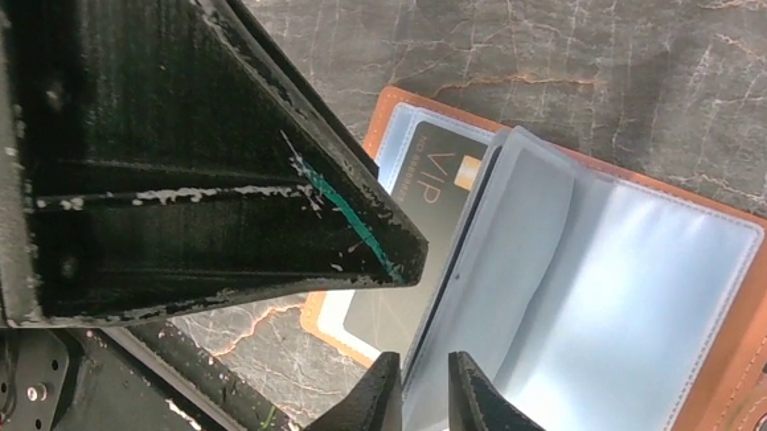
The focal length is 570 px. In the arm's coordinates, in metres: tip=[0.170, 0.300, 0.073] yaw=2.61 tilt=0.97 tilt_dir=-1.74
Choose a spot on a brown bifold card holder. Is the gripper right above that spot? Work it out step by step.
Brown bifold card holder: at (742, 415)
Where the gripper would land: (427, 363)
Offset right in the image ~ 0.074 m
Offset up in the image ~ -0.018 m
Image right, in the arm's axes = (cos(yaw), sin(yaw)) = (cos(2.61), sin(2.61)) = (-0.862, 0.507)
Image up, in the arm's axes = (-sin(yaw), cos(yaw)) = (-0.507, -0.862)
Move = offset right * image right + offset up * image up = 0.074 * (-0.862, 0.507) + (-0.018) * (-0.507, -0.862) = (-0.055, 0.053) m
New position = tip + move = (0.170, 0.300) + (-0.055, 0.053) = (0.115, 0.353) m
Length of the move = sqrt((-0.055)**2 + 0.053**2) = 0.076 m
Lined up (within 0.02 m)? 0.076 >= 0.02, so no
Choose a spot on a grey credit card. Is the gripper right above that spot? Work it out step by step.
Grey credit card: at (442, 160)
Where the gripper would land: (427, 363)
Offset right in the image ~ -0.024 m (measured in the arm's xy plane; from this camera angle, the point appears right of the landing spot)
Offset up in the image ~ 0.068 m
Image right, in the arm's axes = (cos(yaw), sin(yaw)) = (cos(2.61), sin(2.61)) = (-0.862, 0.507)
Image up, in the arm's axes = (-sin(yaw), cos(yaw)) = (-0.507, -0.862)
Move = offset right * image right + offset up * image up = -0.024 * (-0.862, 0.507) + 0.068 * (-0.507, -0.862) = (-0.014, -0.071) m
New position = tip + move = (0.170, 0.300) + (-0.014, -0.071) = (0.156, 0.229) m
Length of the move = sqrt((-0.014)**2 + (-0.071)**2) = 0.072 m
Lined up (within 0.02 m)? 0.072 >= 0.02, so no
